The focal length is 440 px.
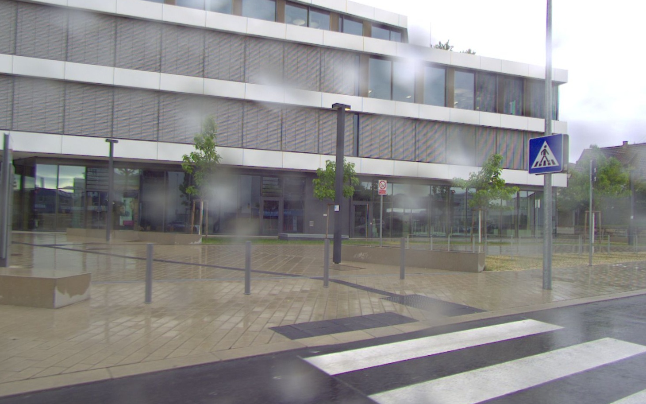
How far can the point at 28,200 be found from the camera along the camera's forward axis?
32.6 m

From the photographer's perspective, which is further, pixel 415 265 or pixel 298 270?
pixel 415 265

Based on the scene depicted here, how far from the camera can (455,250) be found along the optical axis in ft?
39.0

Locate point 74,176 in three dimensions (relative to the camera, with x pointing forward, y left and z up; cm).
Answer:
(2642, 1579, 160)

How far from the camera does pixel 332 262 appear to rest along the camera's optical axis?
1236 centimetres

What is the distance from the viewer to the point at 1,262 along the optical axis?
9208 millimetres

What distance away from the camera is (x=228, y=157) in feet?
91.7

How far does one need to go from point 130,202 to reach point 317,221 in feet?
42.0

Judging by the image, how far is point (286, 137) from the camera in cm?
2977

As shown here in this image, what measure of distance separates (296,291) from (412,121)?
1499cm

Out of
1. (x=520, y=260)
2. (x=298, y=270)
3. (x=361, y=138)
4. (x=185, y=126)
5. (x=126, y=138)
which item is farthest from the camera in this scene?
(x=361, y=138)

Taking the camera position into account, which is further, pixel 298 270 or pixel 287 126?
pixel 287 126

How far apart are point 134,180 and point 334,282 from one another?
22537mm

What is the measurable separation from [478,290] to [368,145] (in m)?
24.5

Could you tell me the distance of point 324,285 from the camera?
8635mm

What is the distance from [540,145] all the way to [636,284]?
143 inches

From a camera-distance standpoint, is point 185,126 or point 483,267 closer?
point 483,267

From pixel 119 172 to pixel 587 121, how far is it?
2566 cm

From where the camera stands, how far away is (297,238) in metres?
20.8

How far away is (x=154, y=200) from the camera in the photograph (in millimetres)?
27798

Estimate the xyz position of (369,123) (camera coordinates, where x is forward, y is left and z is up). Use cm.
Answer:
(3223, -331, 551)

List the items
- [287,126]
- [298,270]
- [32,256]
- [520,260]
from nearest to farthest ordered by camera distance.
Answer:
1. [298,270]
2. [32,256]
3. [520,260]
4. [287,126]

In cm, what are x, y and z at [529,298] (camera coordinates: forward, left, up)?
(783, -355, -160)
